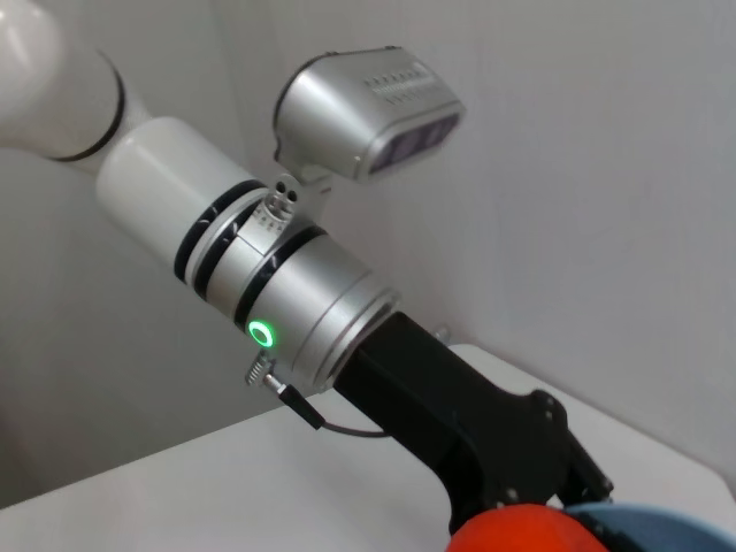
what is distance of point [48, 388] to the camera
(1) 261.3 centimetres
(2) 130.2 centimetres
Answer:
2
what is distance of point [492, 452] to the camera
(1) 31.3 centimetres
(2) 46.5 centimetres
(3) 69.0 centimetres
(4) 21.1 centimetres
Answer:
1
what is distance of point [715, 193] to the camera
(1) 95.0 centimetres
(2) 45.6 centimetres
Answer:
2
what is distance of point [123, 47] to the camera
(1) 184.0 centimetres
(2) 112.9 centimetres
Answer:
2
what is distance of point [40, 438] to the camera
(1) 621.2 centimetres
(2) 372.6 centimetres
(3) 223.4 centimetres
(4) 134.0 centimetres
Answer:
4
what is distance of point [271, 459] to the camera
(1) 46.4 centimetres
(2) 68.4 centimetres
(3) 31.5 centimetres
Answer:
2
